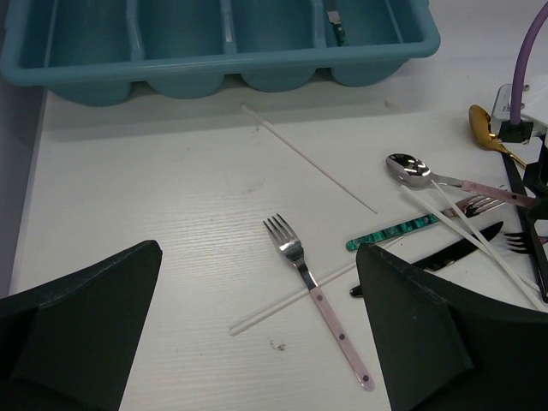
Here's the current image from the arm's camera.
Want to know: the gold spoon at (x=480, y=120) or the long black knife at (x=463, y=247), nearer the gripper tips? the long black knife
